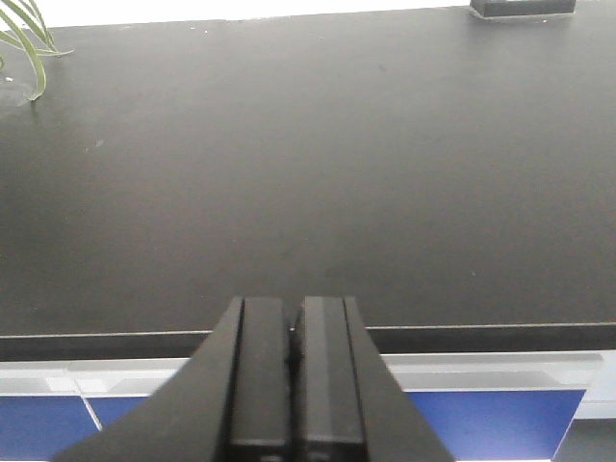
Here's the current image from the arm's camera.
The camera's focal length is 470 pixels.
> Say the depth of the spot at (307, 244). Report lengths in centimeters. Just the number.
33.4
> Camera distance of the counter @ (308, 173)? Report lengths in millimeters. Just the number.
411
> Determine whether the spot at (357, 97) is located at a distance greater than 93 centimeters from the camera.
No
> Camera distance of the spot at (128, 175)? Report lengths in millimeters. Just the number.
430
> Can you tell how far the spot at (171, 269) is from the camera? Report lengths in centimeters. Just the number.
32.5
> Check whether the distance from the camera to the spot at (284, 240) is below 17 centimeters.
No
